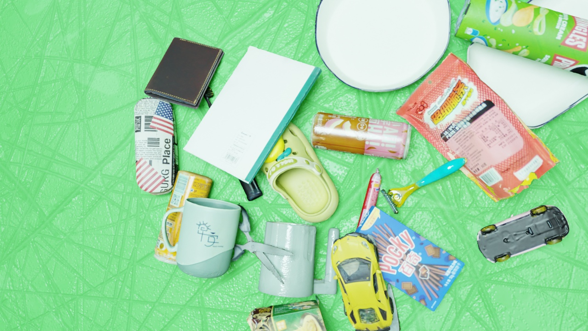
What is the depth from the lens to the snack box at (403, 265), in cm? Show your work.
Edges: (357, 228), (449, 287)
True span parallel to the image plane ≈ 16.3 cm
Span in pixels = √((449 − 357)² + (287 − 228)²) = 109 px
Focal length ≈ 420 px
Depth = focal length × true span / span in pixels = 420 × 16.3 / 109 = 62.8 cm
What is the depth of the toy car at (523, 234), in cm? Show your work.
Edges: (479, 250), (565, 217)
True span parallel to the image plane ≈ 13.3 cm
Span in pixels = √((565 − 479)² + (250 − 217)²) = 92 px
Depth = focal length × true span / span in pixels = 420 × 13.3 / 92 = 60.7 cm
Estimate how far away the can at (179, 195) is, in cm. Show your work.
Edges: (196, 173), (168, 263)
True span parallel to the image plane ≈ 15.3 cm
Span in pixels = √((196 − 168)² + (263 − 173)²) = 94 px
Depth = focal length × true span / span in pixels = 420 × 15.3 / 94 = 68.4 cm
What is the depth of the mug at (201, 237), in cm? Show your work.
Edges: (161, 224), (238, 224)
True span parallel to the image plane ≈ 11.6 cm
Span in pixels = 238 − 161 = 77 px
Depth = focal length × true span / span in pixels = 420 × 11.6 / 77 = 63.3 cm
